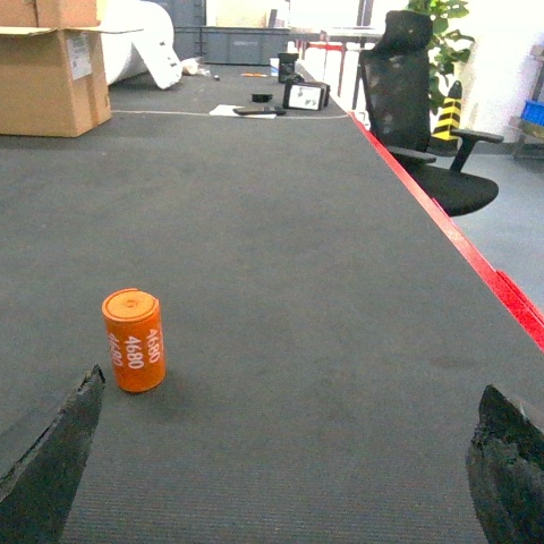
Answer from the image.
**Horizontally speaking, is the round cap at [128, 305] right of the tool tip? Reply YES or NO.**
NO

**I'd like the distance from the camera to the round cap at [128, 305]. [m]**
0.370 m

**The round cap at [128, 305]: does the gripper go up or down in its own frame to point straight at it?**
down

